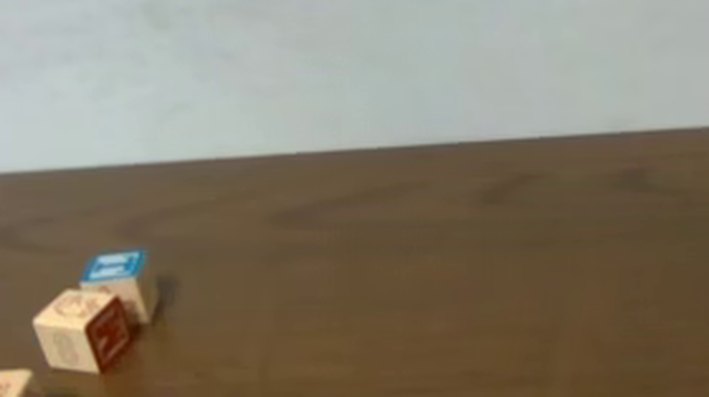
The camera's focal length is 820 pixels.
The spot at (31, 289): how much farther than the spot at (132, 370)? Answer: 8.4 cm
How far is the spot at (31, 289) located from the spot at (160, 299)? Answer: 8.5 cm
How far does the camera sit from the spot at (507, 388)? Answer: 36.3 cm
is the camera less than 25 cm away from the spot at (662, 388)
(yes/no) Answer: no
